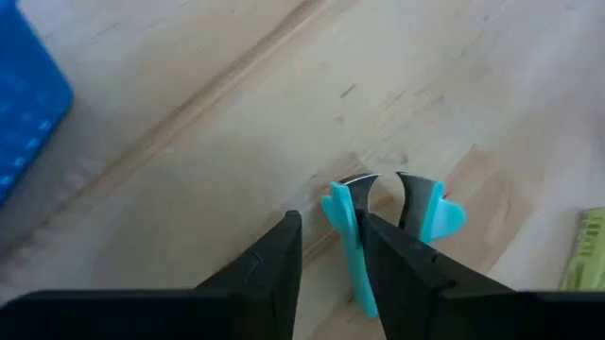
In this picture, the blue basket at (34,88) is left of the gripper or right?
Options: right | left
left

